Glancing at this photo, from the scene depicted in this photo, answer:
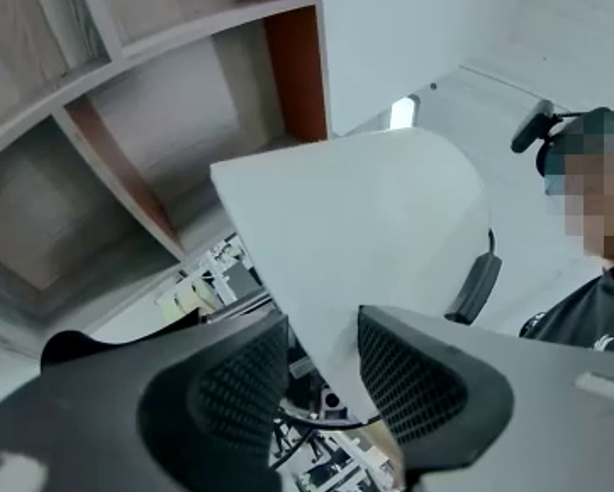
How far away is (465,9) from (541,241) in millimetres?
2004

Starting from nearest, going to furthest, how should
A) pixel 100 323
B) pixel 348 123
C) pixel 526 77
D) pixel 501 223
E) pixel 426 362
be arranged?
1. pixel 426 362
2. pixel 100 323
3. pixel 348 123
4. pixel 526 77
5. pixel 501 223

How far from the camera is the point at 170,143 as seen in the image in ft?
1.12

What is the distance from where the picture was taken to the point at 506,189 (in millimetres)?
1670

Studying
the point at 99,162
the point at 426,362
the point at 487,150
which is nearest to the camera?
the point at 426,362

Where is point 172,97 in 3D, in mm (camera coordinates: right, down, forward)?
(-194, -199, 298)

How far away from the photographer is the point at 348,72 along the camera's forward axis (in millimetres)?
465

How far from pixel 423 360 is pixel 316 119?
0.36 m

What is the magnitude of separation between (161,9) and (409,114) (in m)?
1.65

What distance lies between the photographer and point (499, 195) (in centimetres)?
176.6

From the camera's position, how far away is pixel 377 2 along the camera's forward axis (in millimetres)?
370

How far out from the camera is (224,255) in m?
2.86

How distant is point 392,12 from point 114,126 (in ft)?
1.98

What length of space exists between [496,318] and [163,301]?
3878 millimetres

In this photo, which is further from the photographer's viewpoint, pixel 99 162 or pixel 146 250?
pixel 146 250

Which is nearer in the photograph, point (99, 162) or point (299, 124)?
point (99, 162)

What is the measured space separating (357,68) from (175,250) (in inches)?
20.08

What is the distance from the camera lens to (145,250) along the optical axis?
0.37 m

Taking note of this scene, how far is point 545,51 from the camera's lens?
2.647ft

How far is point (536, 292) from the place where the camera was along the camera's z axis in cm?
203.4

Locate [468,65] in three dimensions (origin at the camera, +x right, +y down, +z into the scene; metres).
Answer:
(1.086, -1.161, 1.231)

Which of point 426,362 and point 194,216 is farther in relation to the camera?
point 194,216

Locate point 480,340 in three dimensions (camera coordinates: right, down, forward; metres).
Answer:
(0.056, 0.034, 0.075)
